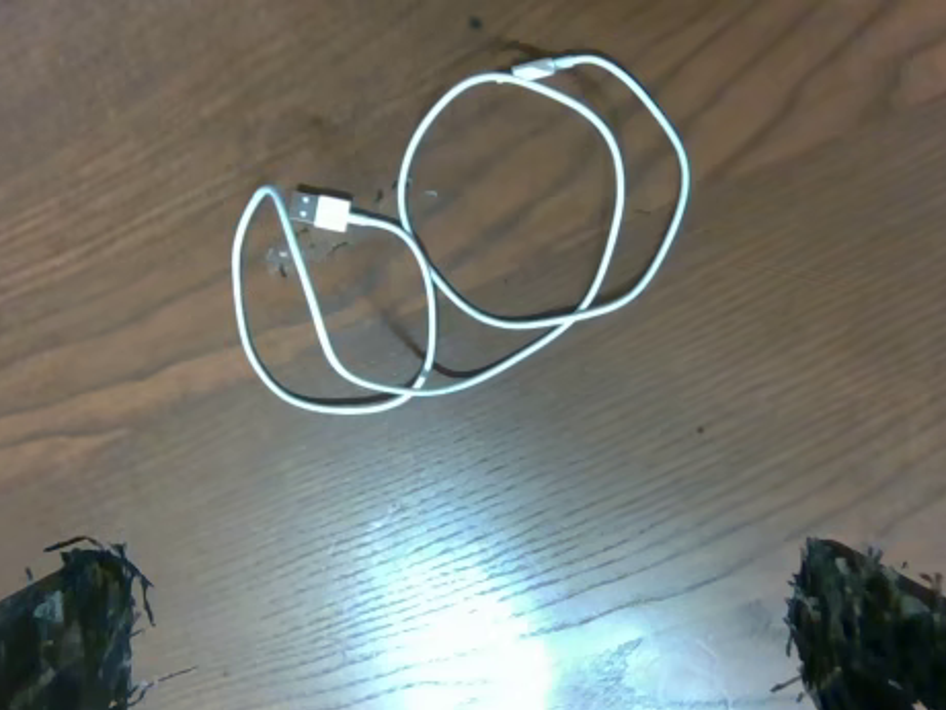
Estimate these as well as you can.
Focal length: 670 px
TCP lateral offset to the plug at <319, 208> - 0.06 meters left.
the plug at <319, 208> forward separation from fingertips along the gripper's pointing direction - 0.22 meters.
